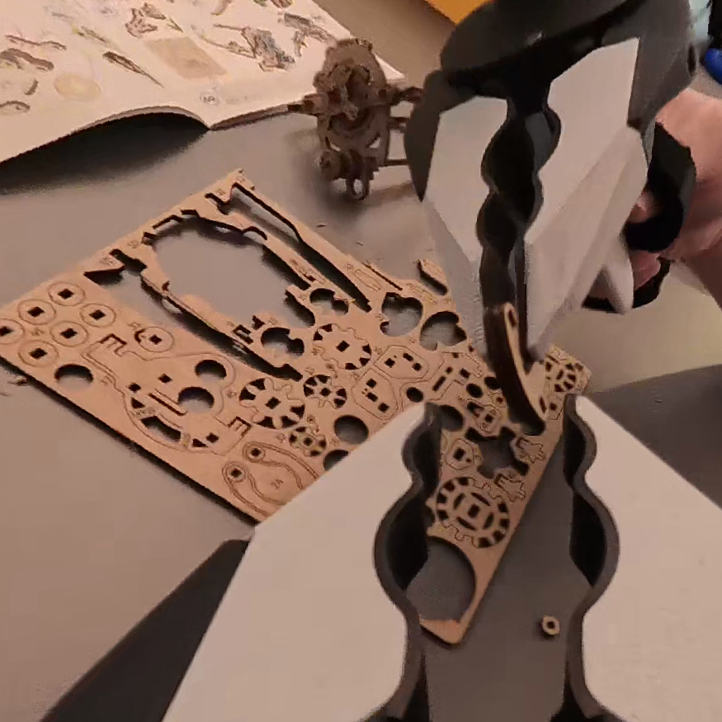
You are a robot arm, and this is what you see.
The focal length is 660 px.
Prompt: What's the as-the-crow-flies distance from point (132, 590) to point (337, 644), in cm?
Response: 13.9 cm

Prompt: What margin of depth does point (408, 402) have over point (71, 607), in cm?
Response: 7.9 cm

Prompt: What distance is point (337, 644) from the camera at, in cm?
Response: 7.6 cm

